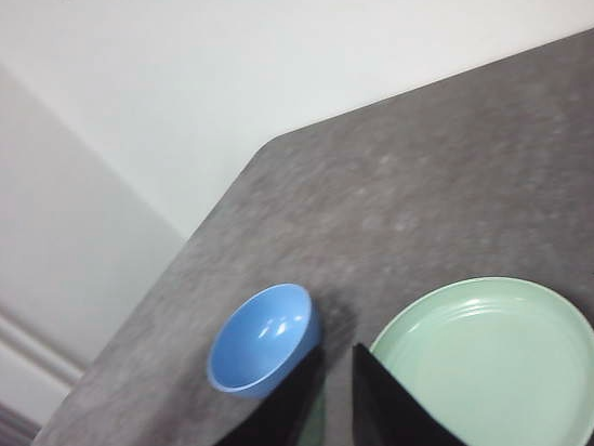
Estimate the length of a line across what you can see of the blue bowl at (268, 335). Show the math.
Physical span: about 13.2 cm
Opposite edges: (217, 387), (308, 296)
Span in pixels = sqrt((308 - 217)^2 + (387 - 296)^2) = 129 px
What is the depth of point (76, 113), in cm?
131.3
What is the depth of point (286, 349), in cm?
55.7
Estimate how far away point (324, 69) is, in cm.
90.2
